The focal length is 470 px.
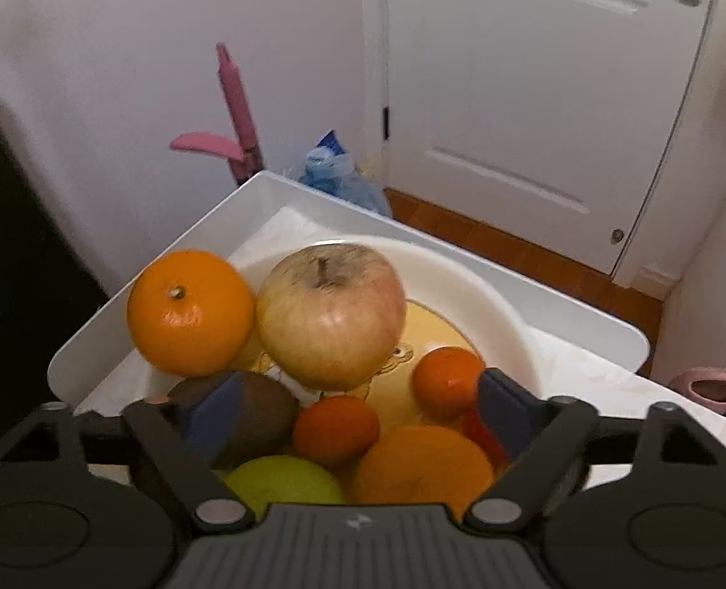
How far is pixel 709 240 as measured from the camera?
91.7 centimetres

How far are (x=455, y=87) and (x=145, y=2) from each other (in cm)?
78.4

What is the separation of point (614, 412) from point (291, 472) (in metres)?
0.176

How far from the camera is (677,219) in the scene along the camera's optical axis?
982mm

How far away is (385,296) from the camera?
0.680 ft

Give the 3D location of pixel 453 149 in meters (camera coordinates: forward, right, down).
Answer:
(1.248, 0.255, -0.403)

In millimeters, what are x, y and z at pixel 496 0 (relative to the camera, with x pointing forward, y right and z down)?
(866, 301, -650)

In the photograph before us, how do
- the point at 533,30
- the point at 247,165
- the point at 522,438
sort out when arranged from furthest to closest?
the point at 533,30
the point at 247,165
the point at 522,438

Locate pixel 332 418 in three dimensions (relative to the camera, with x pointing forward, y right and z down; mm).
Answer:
(194, -13, 53)

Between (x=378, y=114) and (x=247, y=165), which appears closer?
(x=247, y=165)

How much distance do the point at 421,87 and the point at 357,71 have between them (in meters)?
0.179

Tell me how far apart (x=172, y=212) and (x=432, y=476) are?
811mm

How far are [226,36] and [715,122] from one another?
102.8 centimetres

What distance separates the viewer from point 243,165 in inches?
19.08

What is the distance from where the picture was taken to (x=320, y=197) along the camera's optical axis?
292 mm

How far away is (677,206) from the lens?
95.7cm

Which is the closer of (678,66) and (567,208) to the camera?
(678,66)

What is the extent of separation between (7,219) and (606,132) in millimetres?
1153

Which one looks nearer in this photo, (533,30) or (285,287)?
(285,287)

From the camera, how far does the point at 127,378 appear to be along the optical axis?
0.241 metres

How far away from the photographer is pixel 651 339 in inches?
43.77

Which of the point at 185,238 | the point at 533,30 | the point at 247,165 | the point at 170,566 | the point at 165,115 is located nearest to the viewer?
the point at 170,566

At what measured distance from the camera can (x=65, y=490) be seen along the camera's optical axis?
0.180 feet
